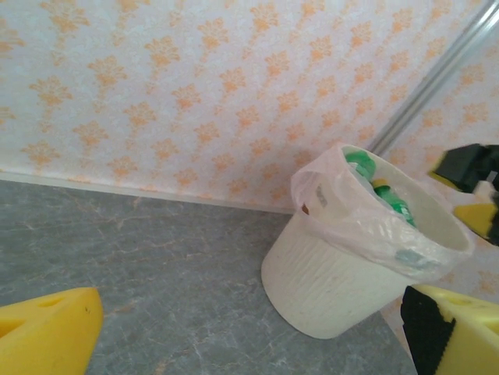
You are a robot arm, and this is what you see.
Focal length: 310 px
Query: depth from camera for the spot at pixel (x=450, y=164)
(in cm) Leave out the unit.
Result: 38.3
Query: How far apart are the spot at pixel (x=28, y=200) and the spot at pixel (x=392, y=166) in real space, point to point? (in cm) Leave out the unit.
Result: 68.2
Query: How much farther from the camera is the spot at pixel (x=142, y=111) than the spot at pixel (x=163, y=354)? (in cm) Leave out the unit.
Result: 14.1
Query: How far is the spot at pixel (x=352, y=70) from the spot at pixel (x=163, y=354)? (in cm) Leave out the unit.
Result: 65.8
